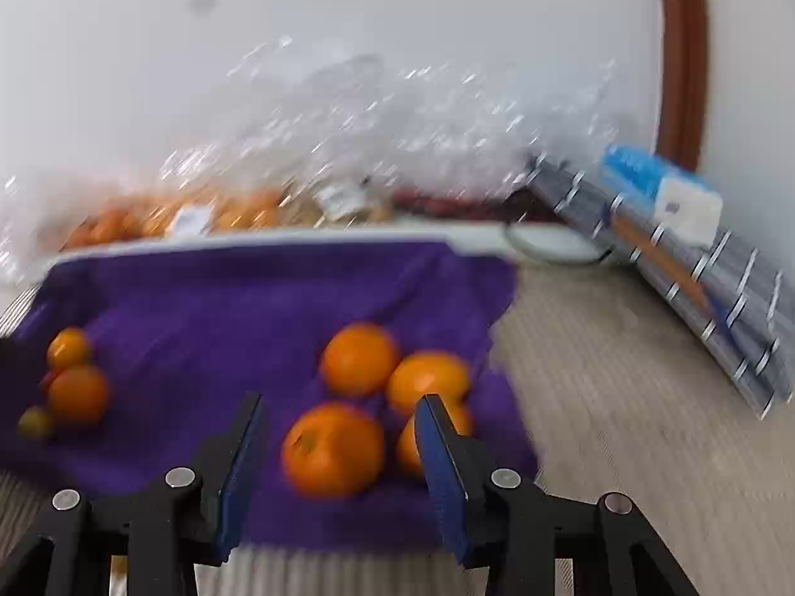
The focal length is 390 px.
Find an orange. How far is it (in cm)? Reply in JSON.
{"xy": [334, 449], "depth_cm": 15.0}
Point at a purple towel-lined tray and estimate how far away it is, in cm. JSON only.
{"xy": [189, 331], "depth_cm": 27.1}
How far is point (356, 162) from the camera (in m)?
0.362
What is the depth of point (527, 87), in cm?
37.1
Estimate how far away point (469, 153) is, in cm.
34.2
